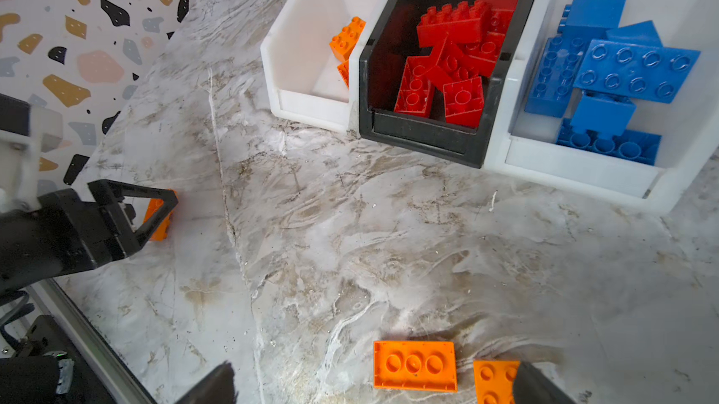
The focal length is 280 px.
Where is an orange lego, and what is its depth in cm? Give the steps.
Position in the image: (412, 364)
Endpoints: (374, 366), (455, 367)
Size in the image = √((455 − 374)² + (367 − 366)²) = 81 px
Actual size ≈ 6.3 cm
Distance = focal length × actual size / size in the image = 280 × 6.3 / 81 = 21.8 cm
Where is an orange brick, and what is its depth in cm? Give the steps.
Position in the image: (342, 44)
Endpoints: (336, 57), (357, 17)
Size in the image = √((357 − 336)² + (57 − 17)²) = 45 px
Actual size ≈ 5.3 cm
Distance = focal length × actual size / size in the image = 280 × 5.3 / 45 = 33.0 cm
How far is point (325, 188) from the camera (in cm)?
31.1
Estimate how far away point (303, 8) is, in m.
0.315
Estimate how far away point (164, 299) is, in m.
0.333
